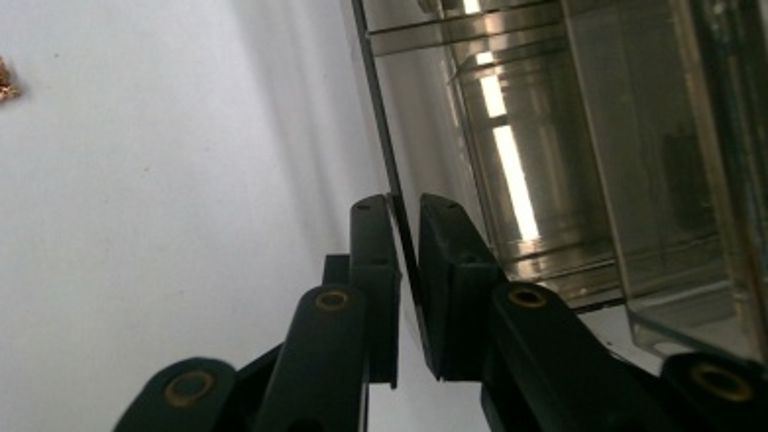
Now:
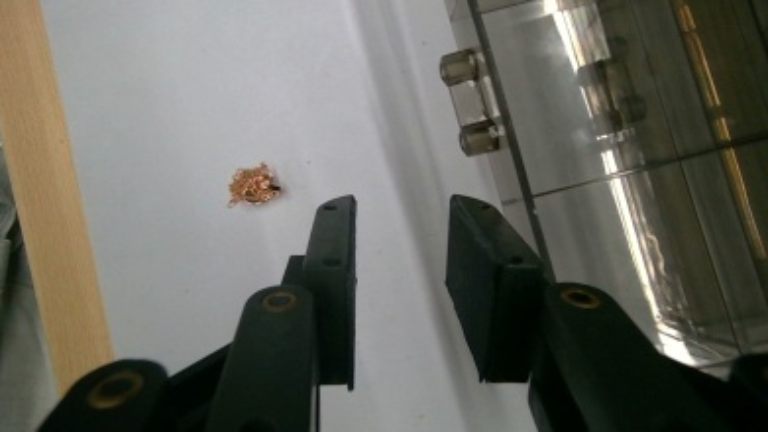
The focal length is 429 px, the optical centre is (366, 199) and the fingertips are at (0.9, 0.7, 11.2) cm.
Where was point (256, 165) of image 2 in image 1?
out of view
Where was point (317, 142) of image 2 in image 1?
[67, 30]
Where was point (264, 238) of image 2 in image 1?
[2, 150]
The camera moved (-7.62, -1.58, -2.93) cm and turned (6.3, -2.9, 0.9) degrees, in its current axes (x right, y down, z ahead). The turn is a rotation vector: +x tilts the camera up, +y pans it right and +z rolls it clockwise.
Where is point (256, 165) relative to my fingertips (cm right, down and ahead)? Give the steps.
Match in image 1: out of view, so can't triangulate
Depth: about 18.7 cm
Right of the camera = (x - centre x) * depth / focal length = (256 - 366) * 18.7 / 429 = -4.8 cm
Down from the camera = (y - centre y) * depth / focal length = (165 - 199) * 18.7 / 429 = -1.5 cm
Offset = (right, down, depth) - fingertips = (-4.8, -1.5, 18.7) - (0.9, 0.7, 11.2) = (-5.7, -2.2, 7.5) cm
Would closing now pinch that exact spot? no
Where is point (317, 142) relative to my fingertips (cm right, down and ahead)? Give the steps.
Match in image 1: (67, 30)
Lens distortion: small
With the camera's turn undone = (67, 30) rotated by (-6.3, 2.9, -0.9) degrees = (106, 91)
Parallax in x = 106 - 317 = -211 px
Pixels from centre = 106 - 366 = -260 px
Depth = (focal length * move right - pixels from centre * move ahead) / parallax = (429 * (-7.62) - (-260) * (-2.93)) / (-211) = (-3268.98 - 761.8) / (-211) = -4030.78 / (-211) = 19.1 cm
Right of the camera = (x - centre x) * depth / focal length = (317 - 366) * 19.1 / 429 = -2.2 cm
Down from the camera = (y - centre y) * depth / focal length = (142 - 199) * 19.1 / 429 = -2.5 cm
Offset = (right, down, depth) - fingertips = (-2.2, -2.5, 19.1) - (0.9, 0.7, 11.2) = (-3.1, -3.2, 7.9) cm
Would closing now pinch that exact spot? no
